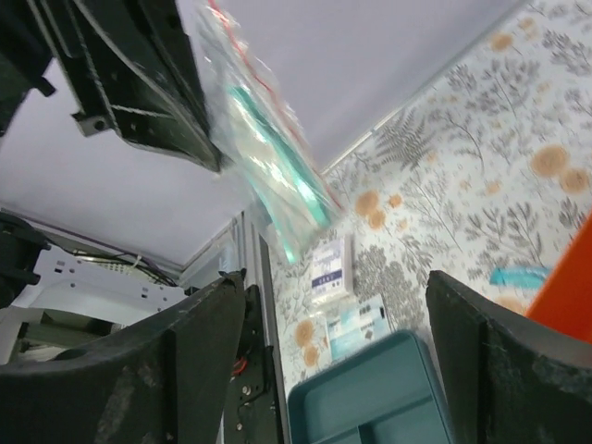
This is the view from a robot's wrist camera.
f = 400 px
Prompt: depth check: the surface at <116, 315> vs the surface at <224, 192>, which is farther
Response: surface at <224, 192>

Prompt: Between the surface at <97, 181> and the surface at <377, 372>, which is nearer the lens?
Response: surface at <377, 372>

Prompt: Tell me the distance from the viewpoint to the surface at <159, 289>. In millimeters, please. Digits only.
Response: 579

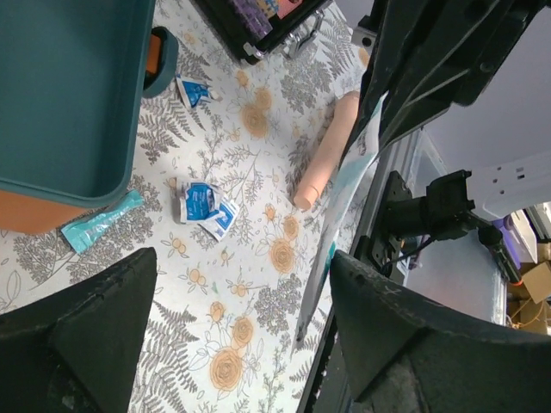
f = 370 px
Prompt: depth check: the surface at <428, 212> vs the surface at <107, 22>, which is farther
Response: surface at <428, 212>

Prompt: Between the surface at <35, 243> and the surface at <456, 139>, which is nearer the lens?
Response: surface at <35, 243>

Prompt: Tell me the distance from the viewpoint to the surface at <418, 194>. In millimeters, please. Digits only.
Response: 766

